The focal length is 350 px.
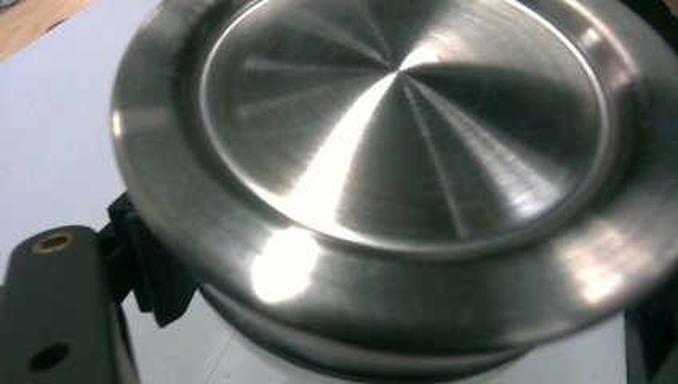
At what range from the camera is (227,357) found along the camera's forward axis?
0.593 feet

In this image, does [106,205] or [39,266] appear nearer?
[39,266]

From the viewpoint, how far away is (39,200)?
229 millimetres

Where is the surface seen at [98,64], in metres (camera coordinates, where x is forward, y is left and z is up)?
(0.304, 0.212, 0.112)

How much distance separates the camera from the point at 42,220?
222mm

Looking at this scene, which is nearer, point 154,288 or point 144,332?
point 154,288

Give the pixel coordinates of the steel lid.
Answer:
(400,144)

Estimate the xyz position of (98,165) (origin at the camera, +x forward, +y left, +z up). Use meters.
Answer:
(0.245, 0.171, 0.018)

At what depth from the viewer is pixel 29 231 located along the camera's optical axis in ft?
0.713

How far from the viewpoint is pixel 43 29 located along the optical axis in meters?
0.354

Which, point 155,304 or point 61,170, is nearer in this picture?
point 155,304

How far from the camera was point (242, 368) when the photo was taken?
0.178m

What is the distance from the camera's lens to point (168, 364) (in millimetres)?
178

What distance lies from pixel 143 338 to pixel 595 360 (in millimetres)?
244

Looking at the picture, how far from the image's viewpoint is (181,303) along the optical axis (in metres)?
0.089

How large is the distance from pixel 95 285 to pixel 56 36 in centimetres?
38.1

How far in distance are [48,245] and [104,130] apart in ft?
0.760
